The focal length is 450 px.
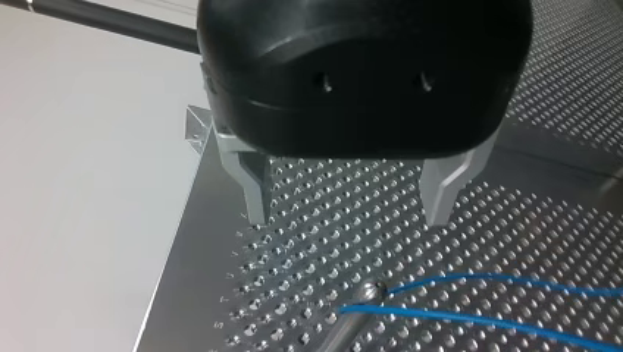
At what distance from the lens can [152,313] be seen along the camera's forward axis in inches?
12.47

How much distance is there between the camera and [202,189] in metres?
0.396

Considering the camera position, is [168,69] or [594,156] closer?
[168,69]

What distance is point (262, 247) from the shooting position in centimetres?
37.4

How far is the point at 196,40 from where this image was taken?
585 millimetres

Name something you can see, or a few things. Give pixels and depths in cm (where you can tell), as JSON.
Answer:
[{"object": "upright post", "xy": [363, 294], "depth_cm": 19.4}, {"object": "blue cable", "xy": [506, 277]}]

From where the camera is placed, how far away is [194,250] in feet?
1.170

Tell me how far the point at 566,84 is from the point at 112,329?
71.2 centimetres

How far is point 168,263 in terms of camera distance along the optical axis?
1.127 feet

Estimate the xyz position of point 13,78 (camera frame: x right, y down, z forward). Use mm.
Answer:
(-290, -107, 428)

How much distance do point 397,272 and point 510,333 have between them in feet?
0.353

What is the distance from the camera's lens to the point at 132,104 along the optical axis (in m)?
0.451

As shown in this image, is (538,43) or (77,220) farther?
(538,43)

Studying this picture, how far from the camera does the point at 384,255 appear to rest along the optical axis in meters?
0.406

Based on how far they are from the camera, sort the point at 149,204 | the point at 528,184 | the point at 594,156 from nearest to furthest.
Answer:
the point at 149,204
the point at 528,184
the point at 594,156

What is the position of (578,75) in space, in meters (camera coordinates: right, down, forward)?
(0.428, -0.188, 0.733)

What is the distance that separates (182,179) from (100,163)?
0.231 feet

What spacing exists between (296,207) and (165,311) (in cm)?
14.6
